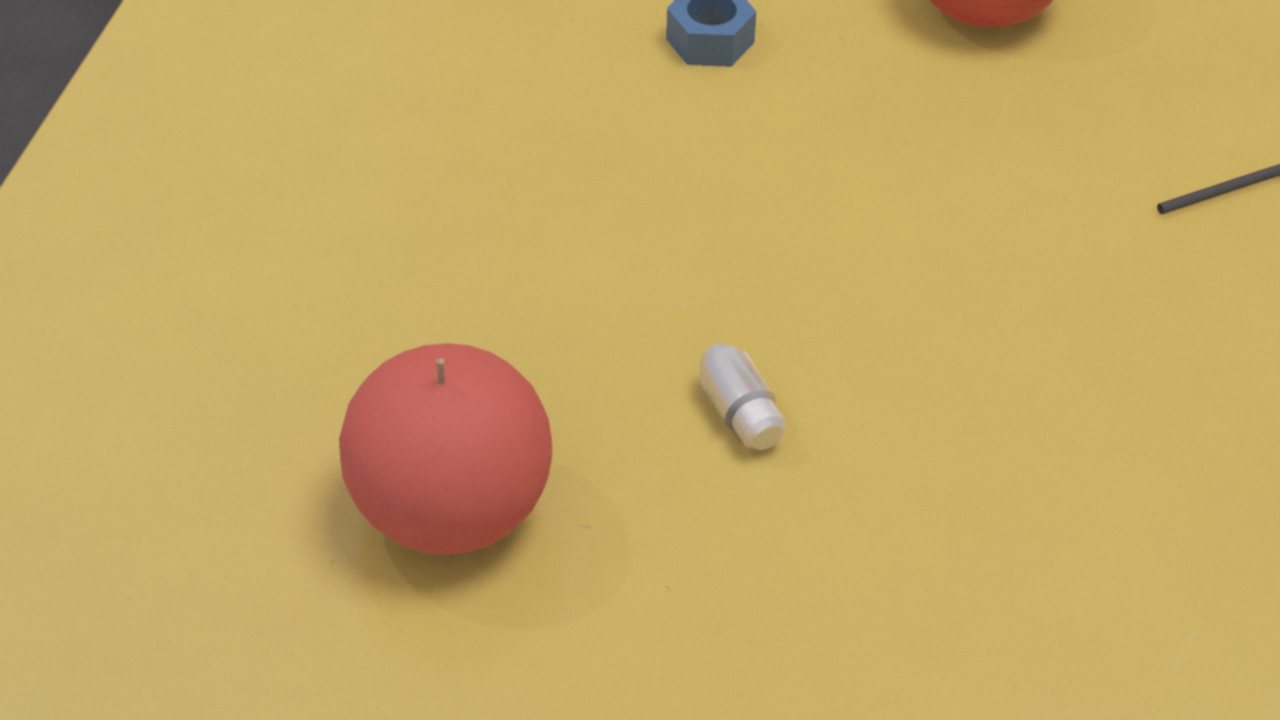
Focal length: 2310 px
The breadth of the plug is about 0.8 inches.
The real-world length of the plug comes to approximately 1.7 inches.
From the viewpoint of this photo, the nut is 37.1 inches away.
